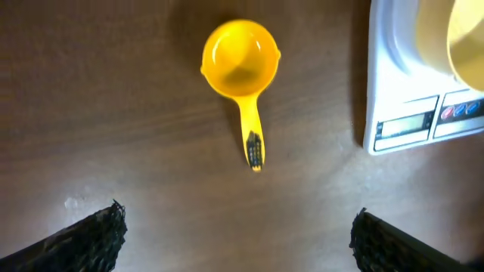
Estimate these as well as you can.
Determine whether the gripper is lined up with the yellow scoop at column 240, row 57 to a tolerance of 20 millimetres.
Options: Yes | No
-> No
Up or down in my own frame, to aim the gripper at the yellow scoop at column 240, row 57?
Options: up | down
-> up
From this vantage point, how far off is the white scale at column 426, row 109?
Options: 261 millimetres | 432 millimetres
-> 261 millimetres
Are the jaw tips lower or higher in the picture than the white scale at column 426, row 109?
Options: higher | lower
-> lower
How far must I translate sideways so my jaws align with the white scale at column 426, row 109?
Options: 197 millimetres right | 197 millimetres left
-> 197 millimetres right
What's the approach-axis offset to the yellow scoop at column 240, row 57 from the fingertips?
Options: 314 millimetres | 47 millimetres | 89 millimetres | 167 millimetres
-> 167 millimetres
